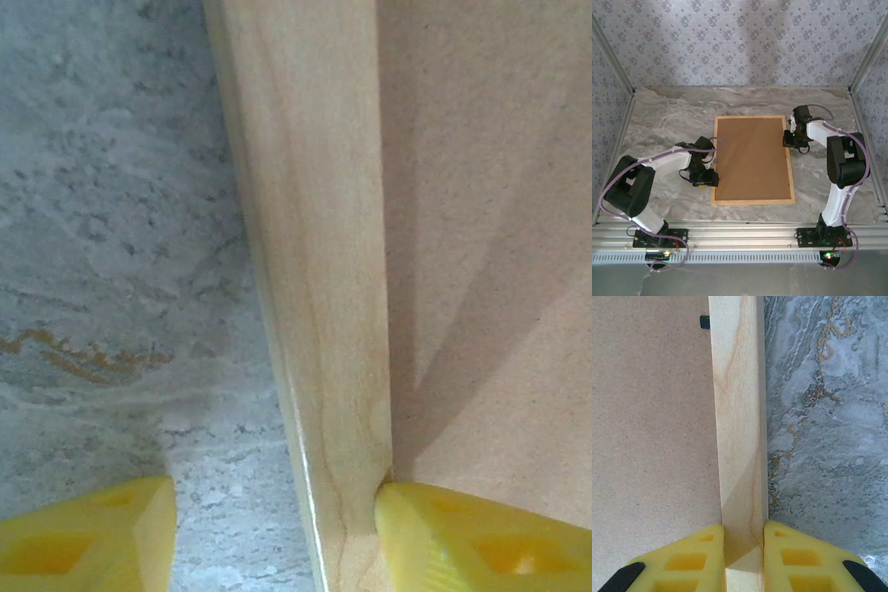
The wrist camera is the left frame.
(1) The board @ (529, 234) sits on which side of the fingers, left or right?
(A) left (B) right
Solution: (B)
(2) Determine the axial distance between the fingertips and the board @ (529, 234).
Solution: 1.4 centimeters
